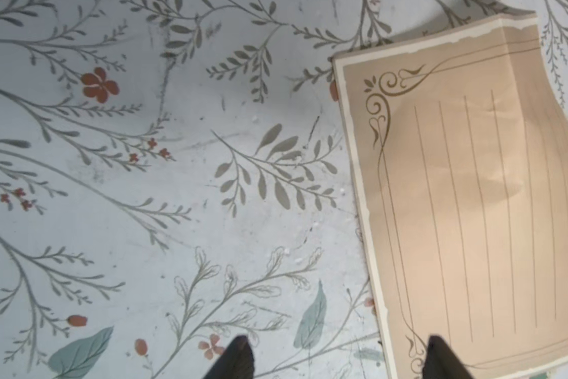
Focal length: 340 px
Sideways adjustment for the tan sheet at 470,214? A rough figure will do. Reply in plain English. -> Roughly 0.07 metres to the right for the tan sheet at 470,214.
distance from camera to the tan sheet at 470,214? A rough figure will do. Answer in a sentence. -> I'd say 0.17 metres.
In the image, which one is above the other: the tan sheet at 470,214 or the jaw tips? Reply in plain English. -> The tan sheet at 470,214 appears above the jaw tips in the image.
